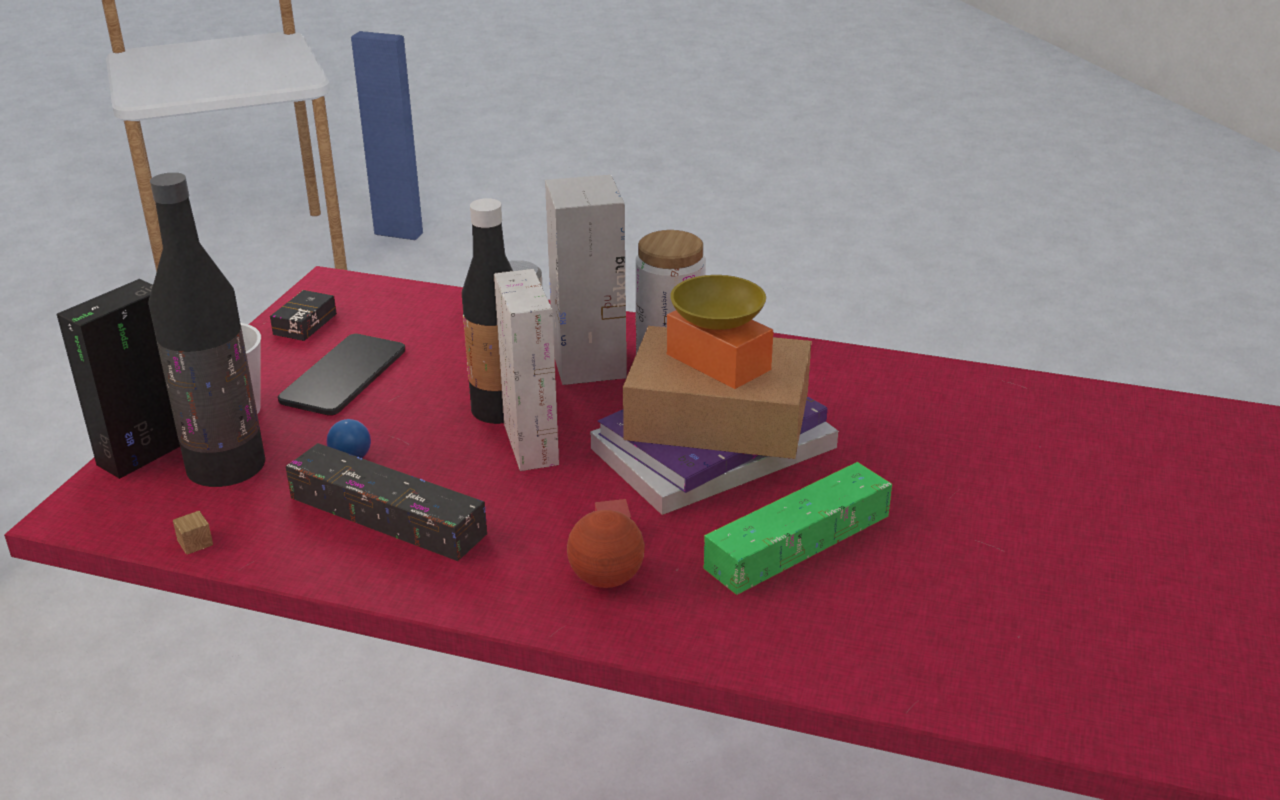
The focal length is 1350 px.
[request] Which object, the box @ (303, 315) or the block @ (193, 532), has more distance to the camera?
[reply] the box
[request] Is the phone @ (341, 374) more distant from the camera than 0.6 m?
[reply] yes
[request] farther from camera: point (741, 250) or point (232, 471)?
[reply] point (741, 250)
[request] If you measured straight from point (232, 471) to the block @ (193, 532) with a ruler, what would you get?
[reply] 0.10 m
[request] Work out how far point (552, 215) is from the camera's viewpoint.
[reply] 1.37 m
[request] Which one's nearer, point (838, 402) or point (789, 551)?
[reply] point (789, 551)
